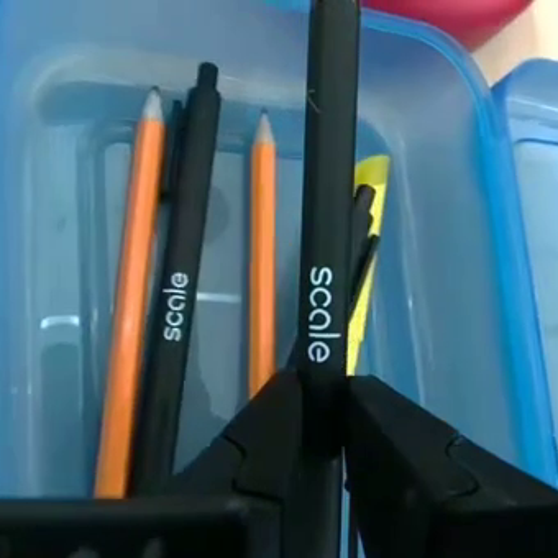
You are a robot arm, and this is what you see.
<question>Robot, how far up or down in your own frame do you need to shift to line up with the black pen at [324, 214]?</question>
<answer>up 3.5 cm</answer>
